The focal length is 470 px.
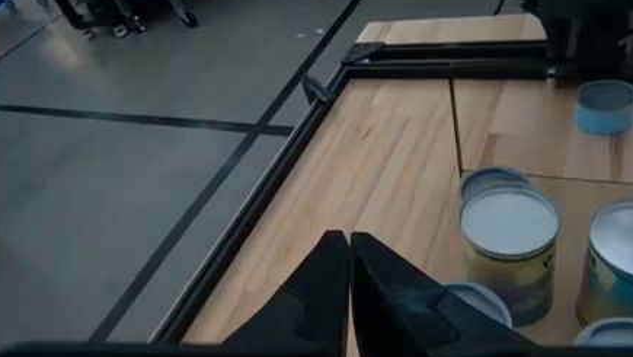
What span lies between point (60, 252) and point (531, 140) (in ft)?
7.343

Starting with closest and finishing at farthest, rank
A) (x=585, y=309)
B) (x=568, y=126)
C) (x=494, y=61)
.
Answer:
(x=585, y=309), (x=568, y=126), (x=494, y=61)

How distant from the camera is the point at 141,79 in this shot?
3.431m

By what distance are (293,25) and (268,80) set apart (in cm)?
70.1

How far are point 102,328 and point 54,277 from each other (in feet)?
1.578

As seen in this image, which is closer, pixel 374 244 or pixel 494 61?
pixel 374 244

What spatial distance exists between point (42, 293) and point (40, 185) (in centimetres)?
92.4

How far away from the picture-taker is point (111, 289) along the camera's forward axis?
6.359 ft

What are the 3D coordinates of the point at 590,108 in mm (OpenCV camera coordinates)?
(332, -85, 569)

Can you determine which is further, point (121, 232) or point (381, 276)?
point (121, 232)

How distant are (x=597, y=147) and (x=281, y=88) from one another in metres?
2.313

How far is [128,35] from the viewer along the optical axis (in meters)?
4.211

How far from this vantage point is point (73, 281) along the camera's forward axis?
2043 millimetres

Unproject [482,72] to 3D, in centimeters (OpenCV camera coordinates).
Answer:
(25.2, -16.1, 71.4)

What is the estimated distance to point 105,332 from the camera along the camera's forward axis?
1.776 metres

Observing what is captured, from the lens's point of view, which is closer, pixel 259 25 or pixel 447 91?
pixel 447 91

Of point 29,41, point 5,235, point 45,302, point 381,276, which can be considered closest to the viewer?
point 381,276

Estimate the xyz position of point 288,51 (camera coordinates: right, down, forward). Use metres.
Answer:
(-0.182, -0.826, 3.069)

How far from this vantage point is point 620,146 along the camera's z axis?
1.786ft

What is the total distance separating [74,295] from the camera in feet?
6.488

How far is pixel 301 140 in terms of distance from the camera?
72.4 cm

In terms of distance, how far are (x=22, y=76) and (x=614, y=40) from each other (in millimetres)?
4760

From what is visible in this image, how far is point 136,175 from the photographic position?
8.289 ft
